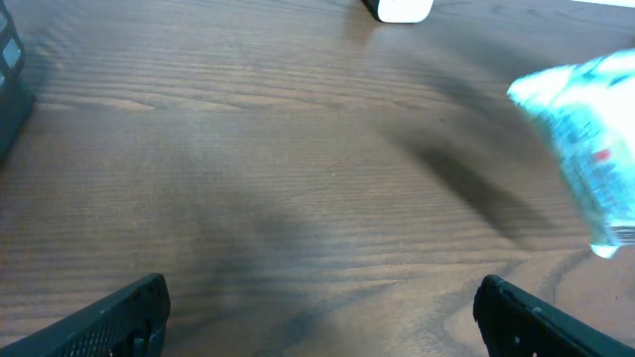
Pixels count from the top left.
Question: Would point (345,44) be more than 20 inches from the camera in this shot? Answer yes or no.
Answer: no

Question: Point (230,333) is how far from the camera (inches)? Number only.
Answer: 7.3

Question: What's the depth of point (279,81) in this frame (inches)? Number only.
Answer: 12.9

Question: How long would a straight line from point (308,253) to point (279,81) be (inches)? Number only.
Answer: 7.3

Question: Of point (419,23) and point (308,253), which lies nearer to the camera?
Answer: point (308,253)

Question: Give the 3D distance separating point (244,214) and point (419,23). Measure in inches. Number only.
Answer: 15.9

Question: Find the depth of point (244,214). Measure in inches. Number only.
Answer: 9.1

